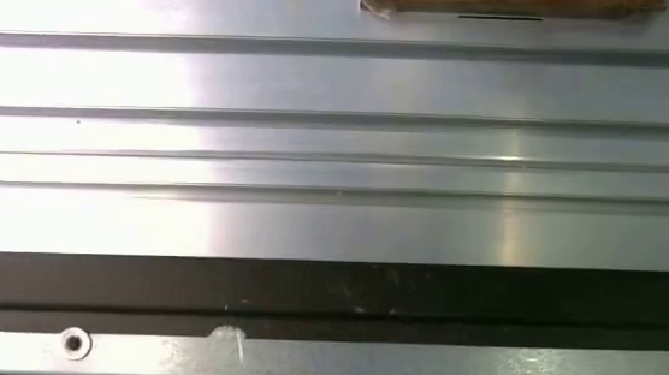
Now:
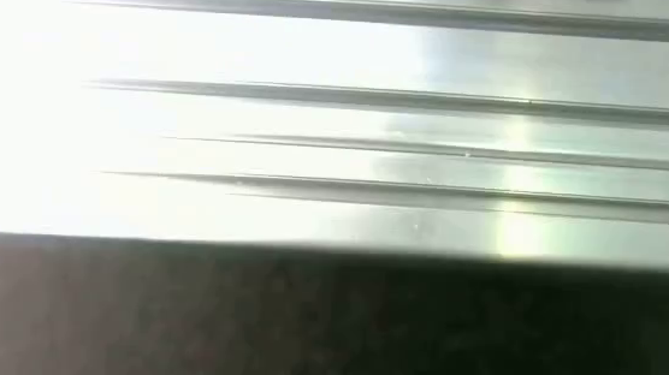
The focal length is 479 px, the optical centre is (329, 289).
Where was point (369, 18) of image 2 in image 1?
[445, 59]
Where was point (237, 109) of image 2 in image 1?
[343, 137]
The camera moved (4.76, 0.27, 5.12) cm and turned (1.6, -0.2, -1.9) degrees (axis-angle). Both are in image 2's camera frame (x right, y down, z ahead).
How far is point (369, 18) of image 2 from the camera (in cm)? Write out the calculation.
Match in image 1: (445, 59)
Lens distortion: small
Corrected for the turn = (445, 59) rotated by (-1.6, 0.2, 1.9) degrees = (453, 79)
Parallax in x = 453 - 369 = 84 px
Pixels from centre = 453 - 329 = 124 px
Depth = (focal length · move right - pixels from centre · move ahead) / parallax = (479 · 4.76 - 124 · 5.12) / 84 = (2280.04 - 634.88) / 84 = 1645.16 / 84 = 19.6 cm
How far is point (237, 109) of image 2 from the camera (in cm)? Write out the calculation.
Match in image 1: (343, 137)
Lens distortion: small
Corrected for the turn = (343, 137) rotated by (-1.6, 0.2, 1.9) degrees = (349, 152)
Parallax in x = 349 - 237 = 112 px
Pixels from centre = 349 - 329 = 20 px
Depth = (focal length · move right - pixels from centre · move ahead) / parallax = (479 · 4.76 - 20 · 5.12) / 112 = (2280.04 - 102.4) / 112 = 2177.64 / 112 = 19.4 cm
